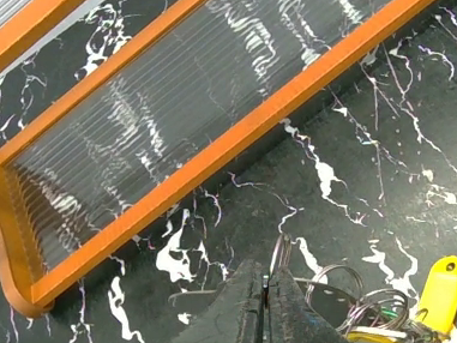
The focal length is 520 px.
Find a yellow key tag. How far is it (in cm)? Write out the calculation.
Location: (446, 276)
Edge pixels: (431, 327), (454, 256)
Span in the image = √((454 - 431)² + (327 - 256)²) = 75 px
Actual span ≈ 4.3 cm
Distance from the camera = focal length × actual span / span in the image = 520 × 4.3 / 75 = 29.8 cm
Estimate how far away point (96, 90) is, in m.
0.479
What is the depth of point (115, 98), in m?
0.466
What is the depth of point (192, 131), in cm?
42.0
